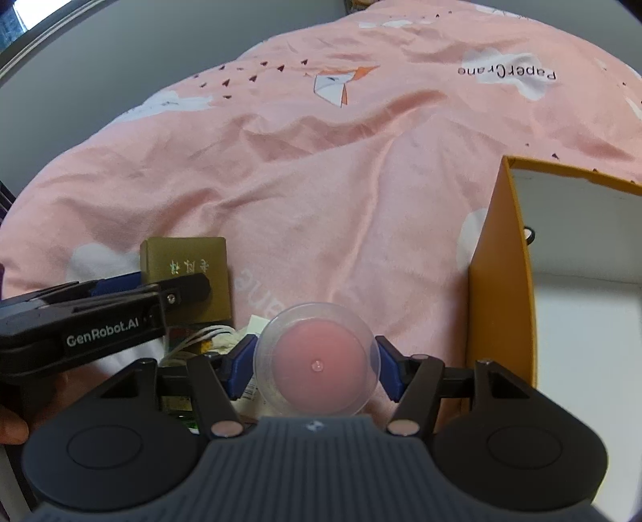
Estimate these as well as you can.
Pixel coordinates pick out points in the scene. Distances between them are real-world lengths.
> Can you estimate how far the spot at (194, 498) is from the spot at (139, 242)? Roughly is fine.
23 cm
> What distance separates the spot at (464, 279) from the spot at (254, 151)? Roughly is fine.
23 cm
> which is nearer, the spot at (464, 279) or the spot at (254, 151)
the spot at (464, 279)
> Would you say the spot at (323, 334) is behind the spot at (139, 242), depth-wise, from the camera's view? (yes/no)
no
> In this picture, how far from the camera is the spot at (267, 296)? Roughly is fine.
22 cm
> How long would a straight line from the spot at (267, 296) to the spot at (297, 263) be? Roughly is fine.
3 cm
